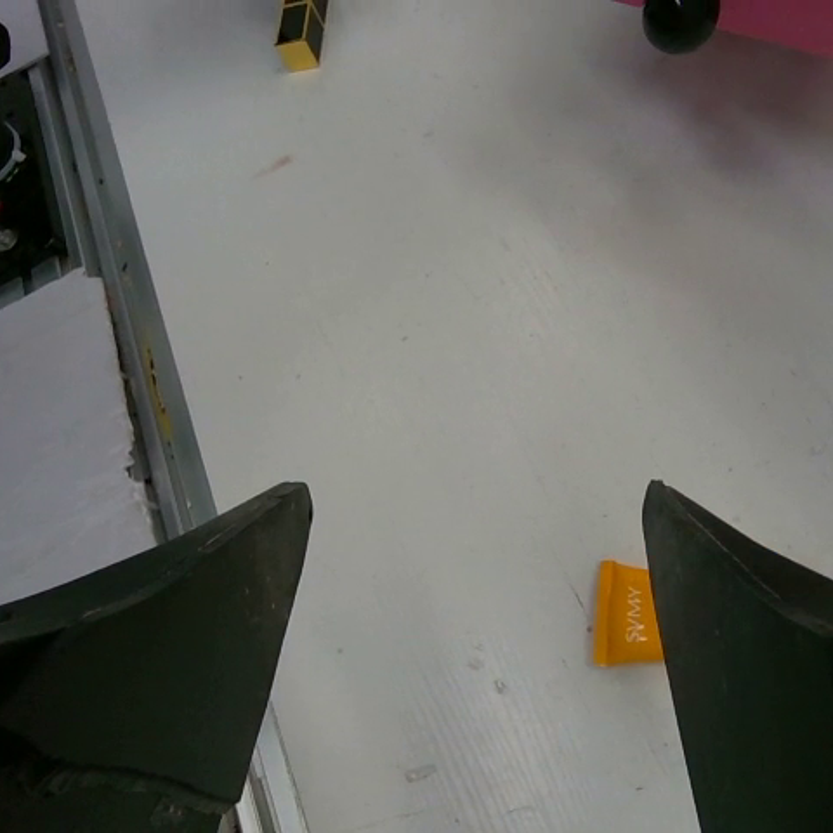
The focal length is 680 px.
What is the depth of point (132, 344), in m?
0.432
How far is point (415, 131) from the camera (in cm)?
43.4
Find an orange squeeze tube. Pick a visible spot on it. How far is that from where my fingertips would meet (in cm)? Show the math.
Where the fingertips would meet: pixel (474, 502), depth ~ 14.9 cm
Orange squeeze tube: pixel (625, 613), depth ~ 29.4 cm
Ahead = object depth - fingertip depth = 29.4 - 14.9 = 14.5 cm
Right of the fingertips ~ 5.9 cm
Down from the fingertips ~ 6.4 cm
Straight-line distance = sqrt(ahead**2 + right**2 + down**2) = sqrt(14.5**2 + 5.9**2 + 6.4**2) = 16.9 cm
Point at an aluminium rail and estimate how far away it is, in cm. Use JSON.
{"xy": [120, 313], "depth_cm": 44.3}
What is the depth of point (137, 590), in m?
0.087
